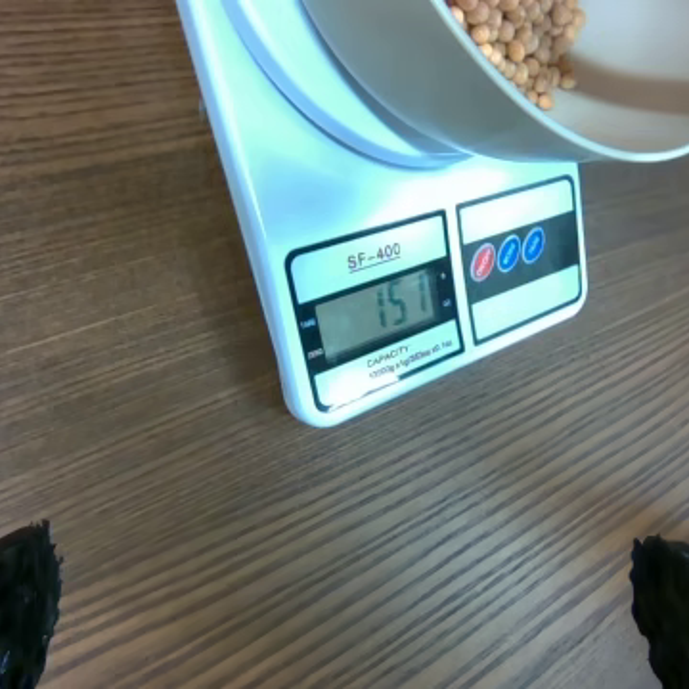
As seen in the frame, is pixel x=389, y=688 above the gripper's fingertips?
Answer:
no
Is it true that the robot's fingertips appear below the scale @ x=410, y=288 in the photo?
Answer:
yes
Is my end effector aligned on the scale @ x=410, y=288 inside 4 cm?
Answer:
yes
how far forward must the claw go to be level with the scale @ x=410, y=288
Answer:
around 14 cm
